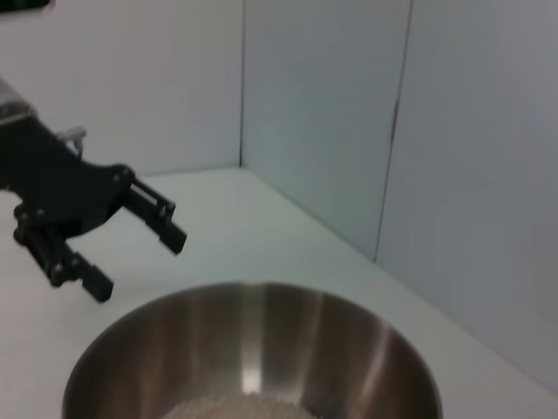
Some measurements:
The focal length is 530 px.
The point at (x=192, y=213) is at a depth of 0.736 m.
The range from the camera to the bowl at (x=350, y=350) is 0.388 m.
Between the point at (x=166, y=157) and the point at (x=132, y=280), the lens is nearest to the point at (x=132, y=280).
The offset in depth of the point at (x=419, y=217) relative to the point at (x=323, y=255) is -0.088 m.
